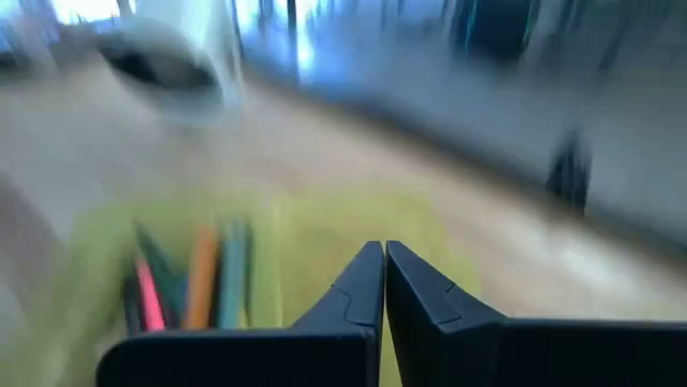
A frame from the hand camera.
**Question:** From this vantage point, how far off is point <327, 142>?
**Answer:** 450 millimetres.

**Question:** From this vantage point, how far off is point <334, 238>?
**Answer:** 331 millimetres.

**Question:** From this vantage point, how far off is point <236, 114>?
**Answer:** 488 millimetres.

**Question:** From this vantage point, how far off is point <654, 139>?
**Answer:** 1716 millimetres.

